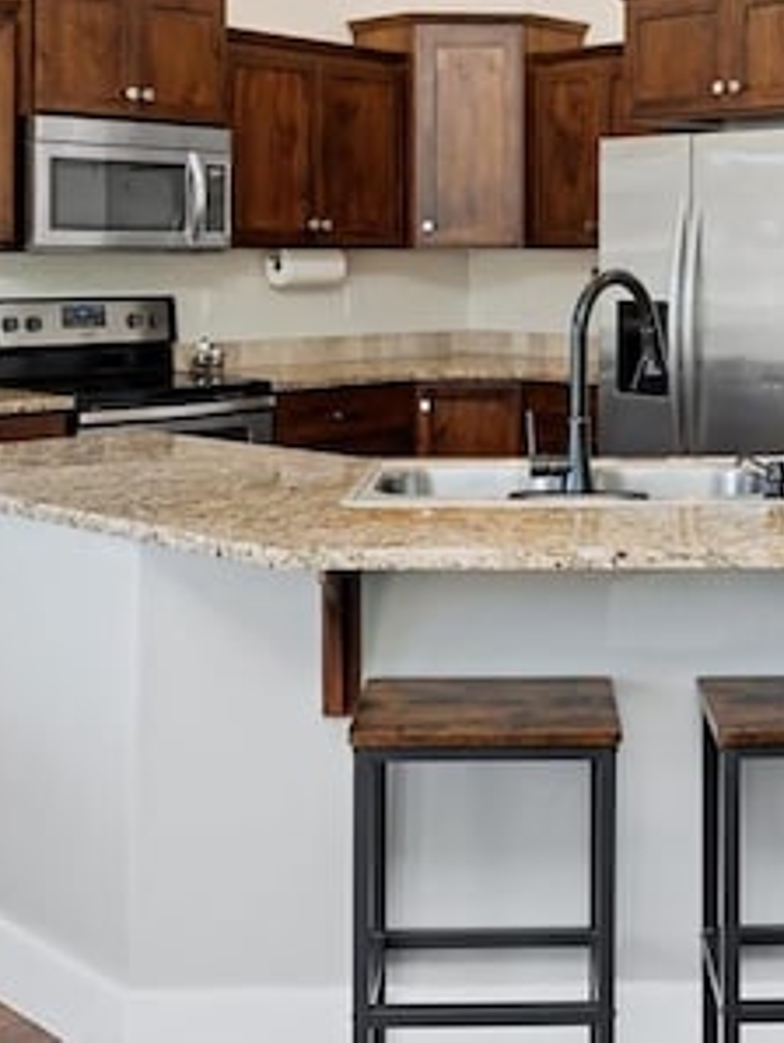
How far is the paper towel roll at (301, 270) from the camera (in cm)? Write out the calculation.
Edge pixels: (264, 270), (348, 268)
True size ≈ 32.8 cm
Size in pixels = √((348 - 264)² + (270 - 268)²) = 84 px
Focal length ≈ 1590 px
Depth = focal length · true size / size in pixels = 1590 · 32.8 / 84 = 620.9 cm
